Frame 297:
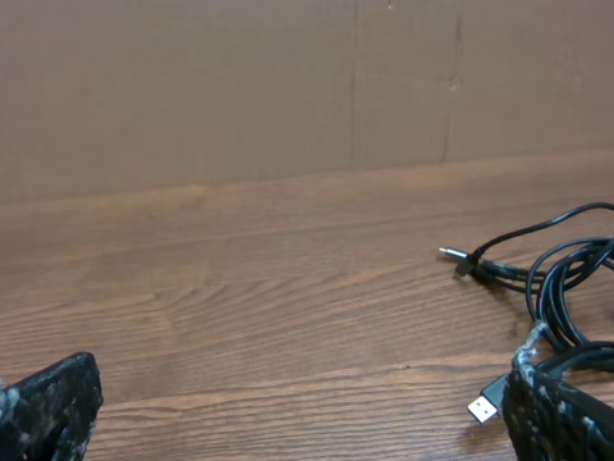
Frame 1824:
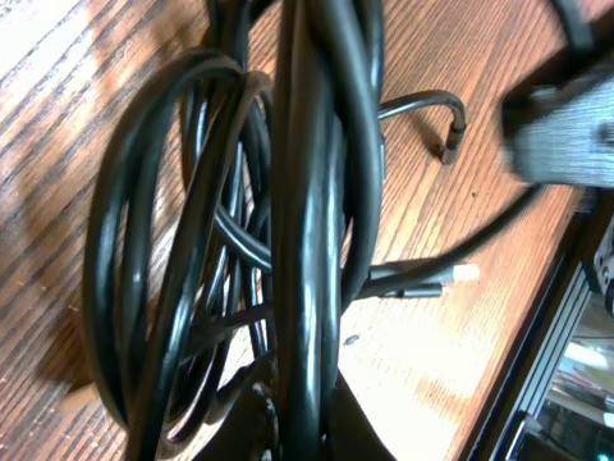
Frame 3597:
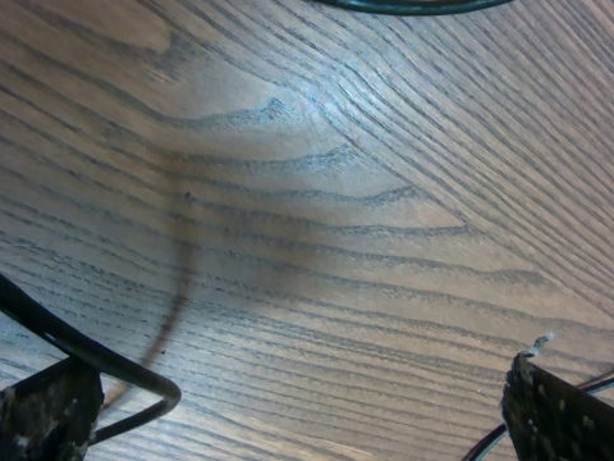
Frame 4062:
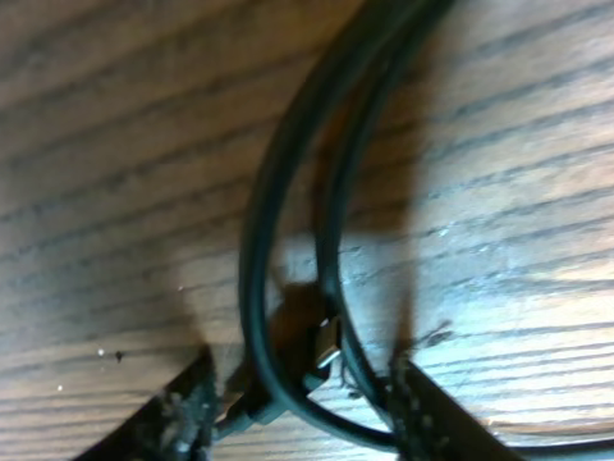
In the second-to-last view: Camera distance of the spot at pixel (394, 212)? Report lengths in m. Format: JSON {"answer_m": 0.165}
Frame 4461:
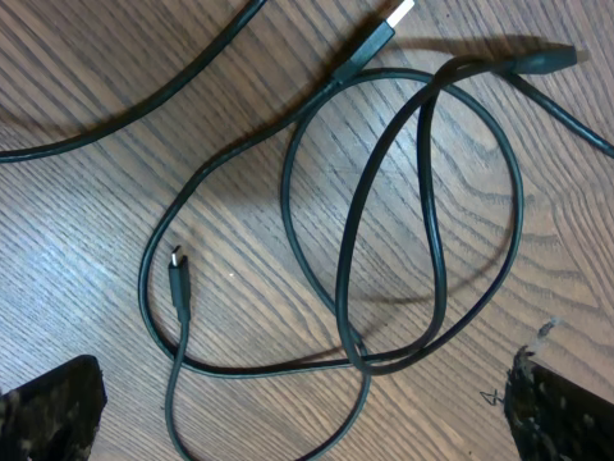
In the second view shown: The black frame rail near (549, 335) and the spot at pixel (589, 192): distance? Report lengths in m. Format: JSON {"answer_m": 0.129}
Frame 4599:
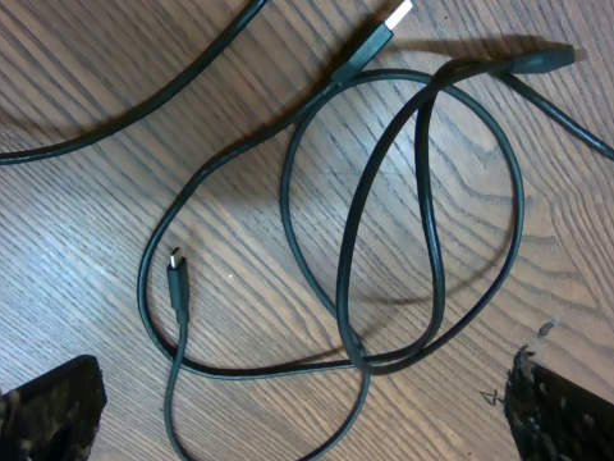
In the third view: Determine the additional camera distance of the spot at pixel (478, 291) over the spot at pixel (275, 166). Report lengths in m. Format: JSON {"answer_m": 0.040}
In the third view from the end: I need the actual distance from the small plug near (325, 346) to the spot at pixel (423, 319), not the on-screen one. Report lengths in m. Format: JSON {"answer_m": 0.021}
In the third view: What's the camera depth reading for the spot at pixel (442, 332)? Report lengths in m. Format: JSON {"answer_m": 0.191}
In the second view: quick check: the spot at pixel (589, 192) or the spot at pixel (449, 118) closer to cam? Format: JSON {"answer": "spot at pixel (449, 118)"}
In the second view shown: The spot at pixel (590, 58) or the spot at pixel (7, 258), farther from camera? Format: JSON {"answer": "spot at pixel (7, 258)"}
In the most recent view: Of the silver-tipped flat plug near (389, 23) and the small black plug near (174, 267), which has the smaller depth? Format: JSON {"answer": "silver-tipped flat plug"}
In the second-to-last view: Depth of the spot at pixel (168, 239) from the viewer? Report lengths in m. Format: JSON {"answer_m": 0.200}
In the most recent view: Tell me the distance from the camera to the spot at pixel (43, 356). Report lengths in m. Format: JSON {"answer_m": 0.217}
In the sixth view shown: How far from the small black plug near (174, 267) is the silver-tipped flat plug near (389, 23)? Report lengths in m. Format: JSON {"answer_m": 0.142}
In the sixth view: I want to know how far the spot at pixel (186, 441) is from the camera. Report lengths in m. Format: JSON {"answer_m": 0.252}
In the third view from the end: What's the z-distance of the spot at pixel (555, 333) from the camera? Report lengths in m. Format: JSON {"answer_m": 0.087}
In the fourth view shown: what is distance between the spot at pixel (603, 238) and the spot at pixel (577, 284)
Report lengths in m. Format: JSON {"answer_m": 0.011}
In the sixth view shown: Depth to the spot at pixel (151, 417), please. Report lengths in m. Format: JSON {"answer_m": 0.242}
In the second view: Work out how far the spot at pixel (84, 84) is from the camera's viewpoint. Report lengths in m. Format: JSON {"answer_m": 0.111}
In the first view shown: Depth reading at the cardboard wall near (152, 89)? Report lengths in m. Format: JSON {"answer_m": 0.542}
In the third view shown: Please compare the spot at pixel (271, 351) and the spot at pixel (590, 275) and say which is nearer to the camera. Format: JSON {"answer": "spot at pixel (271, 351)"}
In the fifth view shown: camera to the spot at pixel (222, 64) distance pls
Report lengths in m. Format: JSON {"answer_m": 0.173}
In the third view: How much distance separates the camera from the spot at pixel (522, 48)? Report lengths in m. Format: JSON {"answer_m": 0.154}
